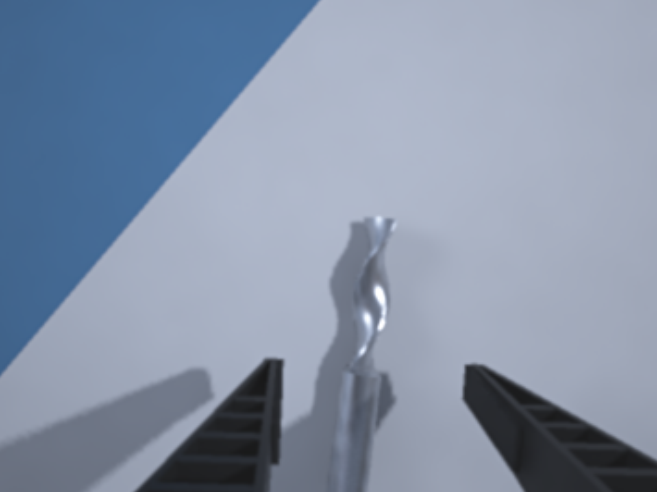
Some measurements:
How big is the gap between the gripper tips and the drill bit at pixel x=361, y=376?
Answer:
1.4 centimeters
